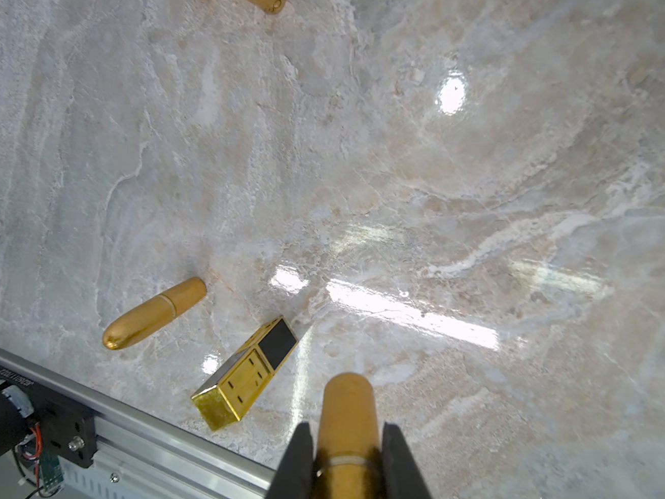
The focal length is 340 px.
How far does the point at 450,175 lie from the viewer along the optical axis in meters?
0.186

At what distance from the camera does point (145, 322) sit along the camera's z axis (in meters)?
0.218

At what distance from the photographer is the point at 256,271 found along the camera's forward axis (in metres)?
0.246

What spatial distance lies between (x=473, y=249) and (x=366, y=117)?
0.307 feet

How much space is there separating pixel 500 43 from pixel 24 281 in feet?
1.413

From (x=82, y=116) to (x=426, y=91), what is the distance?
0.811 ft

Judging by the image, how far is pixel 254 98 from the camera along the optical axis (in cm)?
21.3

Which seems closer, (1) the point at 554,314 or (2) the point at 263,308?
(1) the point at 554,314

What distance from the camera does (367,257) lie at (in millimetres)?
215

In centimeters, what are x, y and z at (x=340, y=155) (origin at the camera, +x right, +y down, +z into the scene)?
(0.5, -5.2, 20.4)

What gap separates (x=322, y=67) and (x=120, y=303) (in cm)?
24.8

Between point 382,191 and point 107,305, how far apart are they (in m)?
0.260

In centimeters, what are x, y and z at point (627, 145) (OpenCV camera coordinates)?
(14.2, -4.7, 15.5)

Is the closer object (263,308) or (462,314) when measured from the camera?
(462,314)

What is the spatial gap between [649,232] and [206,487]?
0.388m

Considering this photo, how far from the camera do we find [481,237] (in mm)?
188

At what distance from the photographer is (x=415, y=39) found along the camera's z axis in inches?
6.87

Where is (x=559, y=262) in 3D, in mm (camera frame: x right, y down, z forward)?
(124, 7, 178)

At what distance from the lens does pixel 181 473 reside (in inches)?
13.18

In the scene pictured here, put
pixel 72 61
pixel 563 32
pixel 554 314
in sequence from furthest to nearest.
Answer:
pixel 72 61 > pixel 554 314 > pixel 563 32

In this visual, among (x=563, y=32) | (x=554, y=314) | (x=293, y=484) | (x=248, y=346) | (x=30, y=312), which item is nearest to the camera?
(x=293, y=484)

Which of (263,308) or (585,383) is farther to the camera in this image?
(263,308)

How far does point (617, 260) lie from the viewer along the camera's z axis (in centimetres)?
16.8
